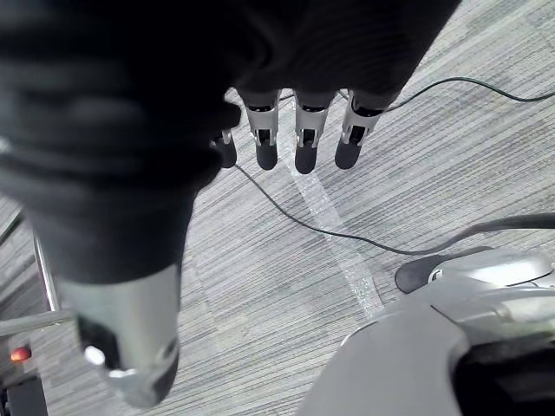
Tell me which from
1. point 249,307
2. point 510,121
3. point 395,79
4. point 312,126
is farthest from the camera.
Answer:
point 249,307

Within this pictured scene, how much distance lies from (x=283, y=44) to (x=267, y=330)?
690 millimetres

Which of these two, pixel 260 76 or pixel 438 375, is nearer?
pixel 260 76

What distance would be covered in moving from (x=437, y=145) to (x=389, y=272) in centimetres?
28.6

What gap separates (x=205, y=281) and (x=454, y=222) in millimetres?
626

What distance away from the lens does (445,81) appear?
0.558 meters

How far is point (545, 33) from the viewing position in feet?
1.584

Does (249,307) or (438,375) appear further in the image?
(249,307)

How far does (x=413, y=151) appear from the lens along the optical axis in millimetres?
563

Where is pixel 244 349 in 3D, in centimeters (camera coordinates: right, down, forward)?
(-7.0, 34.6, 69.2)

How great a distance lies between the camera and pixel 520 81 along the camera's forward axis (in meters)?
0.498

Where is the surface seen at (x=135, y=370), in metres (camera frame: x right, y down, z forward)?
(-0.034, 0.038, 0.066)

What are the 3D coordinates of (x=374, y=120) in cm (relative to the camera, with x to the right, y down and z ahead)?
(5.1, -4.9, 13.0)

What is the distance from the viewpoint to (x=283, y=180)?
2.225 feet

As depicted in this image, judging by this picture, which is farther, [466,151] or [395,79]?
[466,151]

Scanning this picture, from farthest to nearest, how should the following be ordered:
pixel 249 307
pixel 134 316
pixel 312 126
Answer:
pixel 249 307 > pixel 312 126 > pixel 134 316

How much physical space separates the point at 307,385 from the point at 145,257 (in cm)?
69.7

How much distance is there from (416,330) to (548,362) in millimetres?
52

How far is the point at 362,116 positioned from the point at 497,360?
4.77 inches

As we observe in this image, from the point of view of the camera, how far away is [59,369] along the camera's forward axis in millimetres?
964

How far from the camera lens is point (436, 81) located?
55.5 centimetres

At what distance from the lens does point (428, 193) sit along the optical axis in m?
0.548

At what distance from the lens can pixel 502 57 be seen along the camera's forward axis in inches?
20.11
